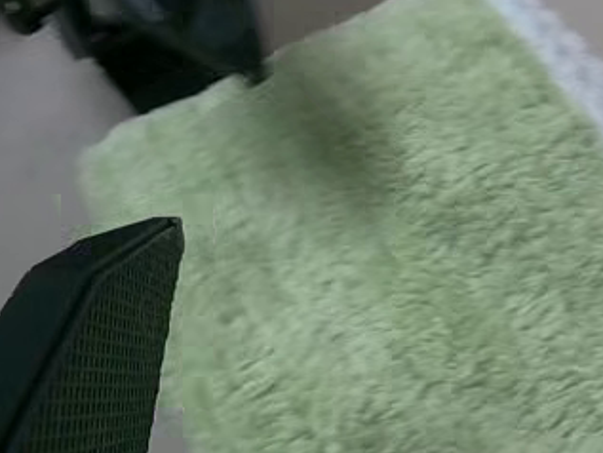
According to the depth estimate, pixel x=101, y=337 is 8 cm from the camera.
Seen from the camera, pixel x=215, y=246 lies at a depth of 19 cm.
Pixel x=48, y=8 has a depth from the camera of 18 cm.
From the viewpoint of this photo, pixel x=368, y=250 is 18 cm away.
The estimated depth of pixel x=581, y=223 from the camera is 18 cm.
